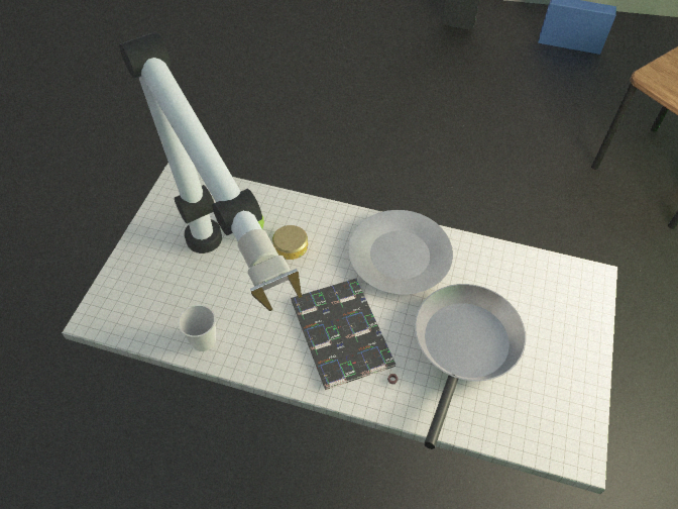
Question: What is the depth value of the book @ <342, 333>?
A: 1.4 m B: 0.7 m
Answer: A: 1.4 m

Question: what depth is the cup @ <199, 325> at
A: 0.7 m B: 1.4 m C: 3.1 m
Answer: B: 1.4 m

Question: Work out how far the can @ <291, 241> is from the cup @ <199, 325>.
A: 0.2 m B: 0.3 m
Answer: B: 0.3 m

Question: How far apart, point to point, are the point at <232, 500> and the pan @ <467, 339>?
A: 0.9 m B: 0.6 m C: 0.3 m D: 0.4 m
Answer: A: 0.9 m

